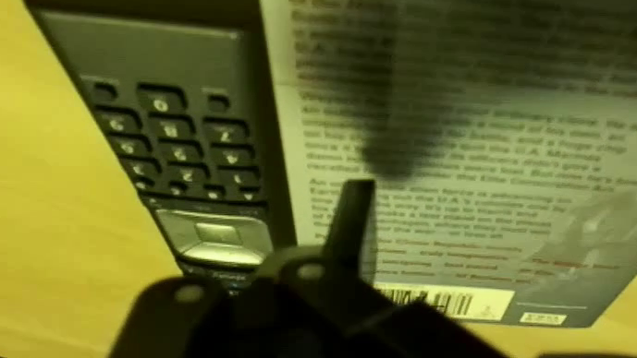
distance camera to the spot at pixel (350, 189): 15.0 cm.
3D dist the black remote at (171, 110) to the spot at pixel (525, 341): 26.4 cm.
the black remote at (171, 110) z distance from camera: 16.6 cm.
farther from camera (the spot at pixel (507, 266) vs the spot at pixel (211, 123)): The spot at pixel (507, 266).
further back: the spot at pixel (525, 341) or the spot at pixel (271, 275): The spot at pixel (525, 341).
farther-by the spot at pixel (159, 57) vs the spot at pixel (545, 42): 3.6 cm.
